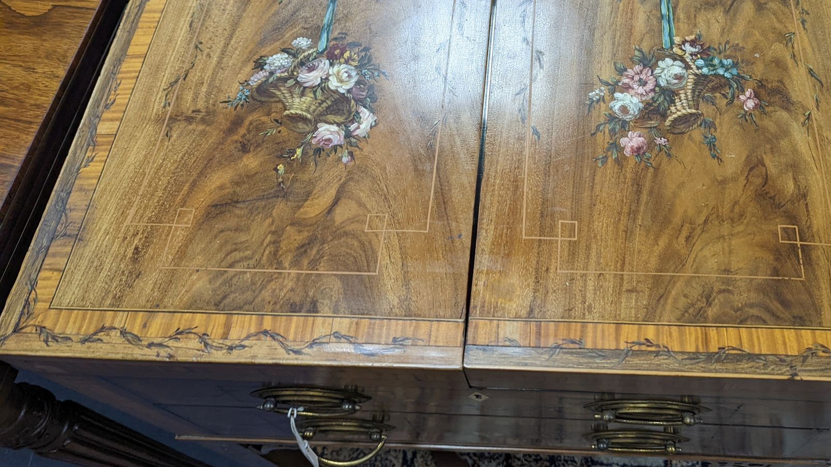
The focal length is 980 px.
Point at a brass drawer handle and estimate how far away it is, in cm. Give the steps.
Pixel: (647, 412)
Edges: (585, 407), (709, 410)
Apparent span = sqrt((709 - 585)^2 + (410 - 407)^2) = 124 px
True span: about 10.3 cm
Distance from the camera = focal length * true span / apparent span = 980 * 10.3 / 124 = 81.4 cm
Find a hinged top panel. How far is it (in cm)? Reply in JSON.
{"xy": [697, 124], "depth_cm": 85.9}
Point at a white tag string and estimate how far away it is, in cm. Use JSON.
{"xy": [305, 445], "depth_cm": 87.5}
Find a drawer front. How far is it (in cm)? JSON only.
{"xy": [469, 399], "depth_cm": 84.3}
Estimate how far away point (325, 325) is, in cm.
76.9
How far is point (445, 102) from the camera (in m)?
0.876
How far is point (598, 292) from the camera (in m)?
0.780
